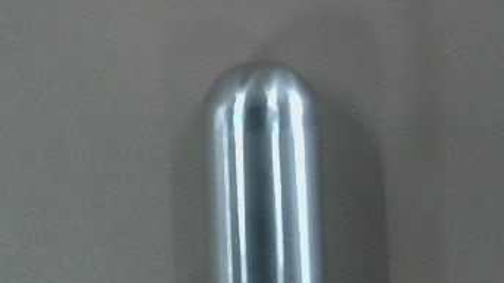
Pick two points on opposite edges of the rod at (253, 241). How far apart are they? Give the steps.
True size: about 2.2 cm
Endpoints: (214, 243), (319, 240)
Size in pixels = sqrt((319 - 214)^2 + (243 - 240)^2) = 105 px
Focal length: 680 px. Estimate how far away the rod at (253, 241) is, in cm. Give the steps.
Depth = focal length * true size / size in pixels = 680 * 2.2 / 105 = 14.2 cm
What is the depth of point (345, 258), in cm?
15.5
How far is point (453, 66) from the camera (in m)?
0.148
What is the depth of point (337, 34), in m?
0.150
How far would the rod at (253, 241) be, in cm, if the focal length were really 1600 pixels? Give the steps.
Depth = focal length * true size / size in pixels = 1600 * 2.2 / 105 = 33.5 cm
